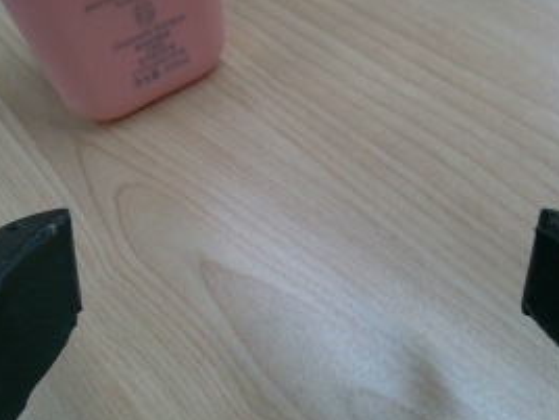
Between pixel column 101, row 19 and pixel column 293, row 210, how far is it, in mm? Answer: approx 85 mm
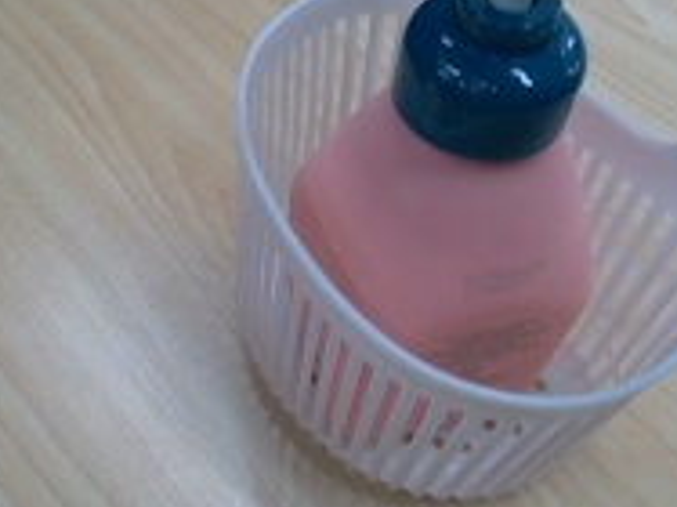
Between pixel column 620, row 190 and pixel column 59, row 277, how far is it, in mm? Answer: approx 185 mm
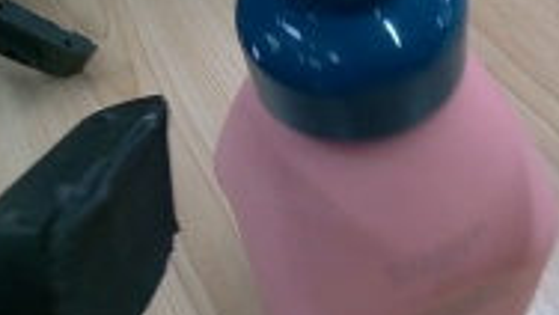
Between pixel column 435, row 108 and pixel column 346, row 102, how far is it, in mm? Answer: approx 17 mm
